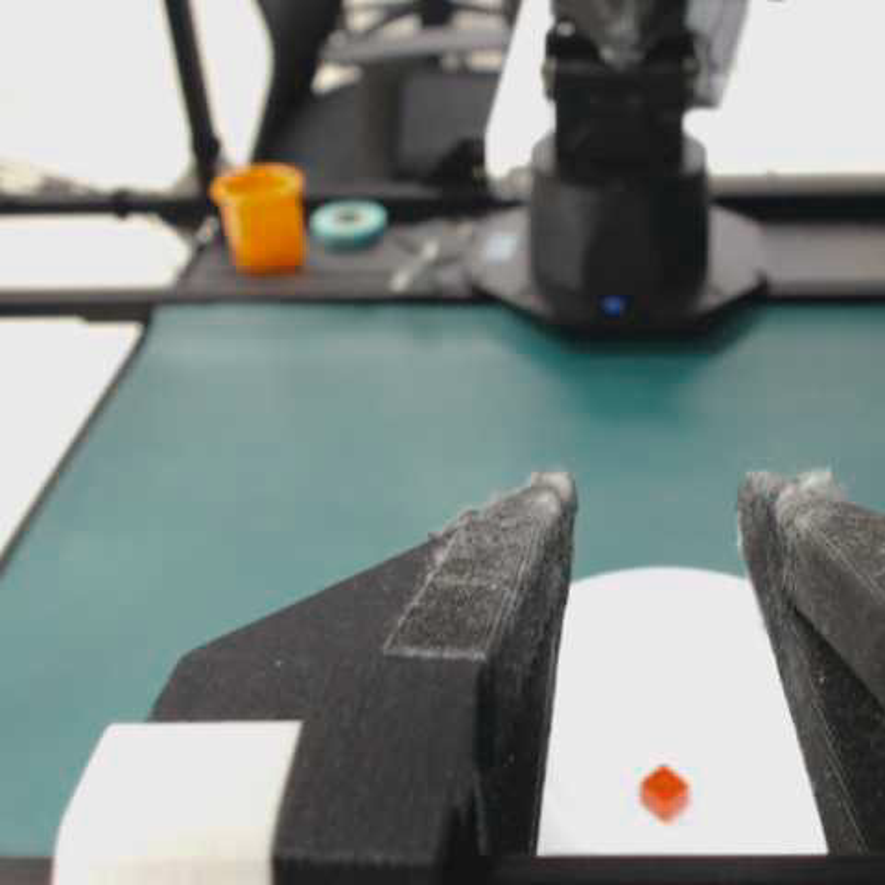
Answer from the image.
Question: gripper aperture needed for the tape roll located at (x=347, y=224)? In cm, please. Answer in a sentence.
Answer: To grasp the tape roll located at (x=347, y=224), the gripper must open about 5.0 cm.

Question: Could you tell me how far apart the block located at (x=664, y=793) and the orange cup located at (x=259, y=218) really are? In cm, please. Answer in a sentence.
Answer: A straight line from the block located at (x=664, y=793) to the orange cup located at (x=259, y=218) would be 47.1 cm long.

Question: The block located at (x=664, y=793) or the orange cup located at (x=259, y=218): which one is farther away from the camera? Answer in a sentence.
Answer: Given the block located at (x=664, y=793) and the orange cup located at (x=259, y=218), the farther one from the lens is the orange cup.

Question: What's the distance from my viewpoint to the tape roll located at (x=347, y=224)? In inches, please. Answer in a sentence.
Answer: From the lens, the tape roll located at (x=347, y=224) is about 31.3 in away.

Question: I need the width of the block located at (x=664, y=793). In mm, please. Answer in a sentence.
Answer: The physical width of the block located at (x=664, y=793) comes out to 18 mm.

